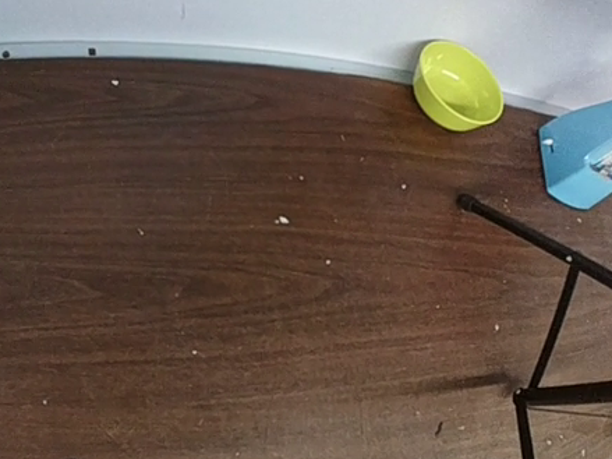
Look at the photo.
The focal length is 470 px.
Input: The metronome @ <598, 151> and the surface at <584, 261>: which of them is farther from the lens?
Output: The metronome @ <598, 151>.
Input: is the surface at <181, 269> closer than 60 centimeters to the camera
Output: Yes.
Input: between the surface at <531, 57> and the surface at <457, 408> which is further from camera
Output: The surface at <531, 57>.
Input: camera to the surface at <319, 183> distance pls
A rough figure will do.
Output: 45 centimeters.
Input: How far is the surface at <183, 168> from me, looking through this camera? A rough figure will do.
Output: 41 centimeters.
Input: Need depth of the surface at <403, 52> from the camera. A rough figure will do.
Output: 53 centimeters.
Input: Tell me how far it is between the metronome @ <598, 151> and the surface at <584, 261>. A rough figure will do.
Output: 22 centimeters.
